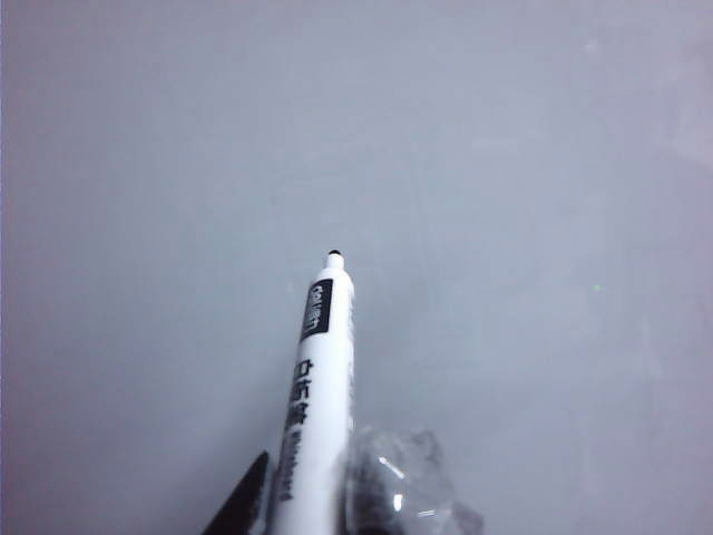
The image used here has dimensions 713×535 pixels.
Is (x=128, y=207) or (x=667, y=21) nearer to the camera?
(x=667, y=21)

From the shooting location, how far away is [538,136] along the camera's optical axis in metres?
0.27

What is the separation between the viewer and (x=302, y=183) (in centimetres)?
32.1

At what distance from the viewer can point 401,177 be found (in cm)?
29.9

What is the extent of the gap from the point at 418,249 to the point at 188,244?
0.17 m

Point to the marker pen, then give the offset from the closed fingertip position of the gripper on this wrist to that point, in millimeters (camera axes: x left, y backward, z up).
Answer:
(314,390), offset (1, -11, 11)

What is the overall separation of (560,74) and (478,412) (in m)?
0.22

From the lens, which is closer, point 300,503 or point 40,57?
point 300,503

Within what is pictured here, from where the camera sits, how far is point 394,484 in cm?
8.5

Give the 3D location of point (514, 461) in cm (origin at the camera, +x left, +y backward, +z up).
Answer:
(-10.4, -35.0, -13.5)

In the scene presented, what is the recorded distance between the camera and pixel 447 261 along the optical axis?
1.015 feet

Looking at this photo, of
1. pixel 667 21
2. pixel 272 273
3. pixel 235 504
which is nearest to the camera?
pixel 235 504

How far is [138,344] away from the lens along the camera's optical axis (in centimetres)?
42.2

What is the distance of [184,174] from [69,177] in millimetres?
102

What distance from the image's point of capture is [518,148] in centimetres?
27.4

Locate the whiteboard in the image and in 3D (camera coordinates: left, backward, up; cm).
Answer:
[501, 167], at (-7.7, -28.0, 5.4)

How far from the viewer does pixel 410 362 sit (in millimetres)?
347

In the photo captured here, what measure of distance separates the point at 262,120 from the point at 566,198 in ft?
0.61

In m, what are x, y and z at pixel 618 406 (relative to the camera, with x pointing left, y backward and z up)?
(-0.155, -0.309, -0.085)
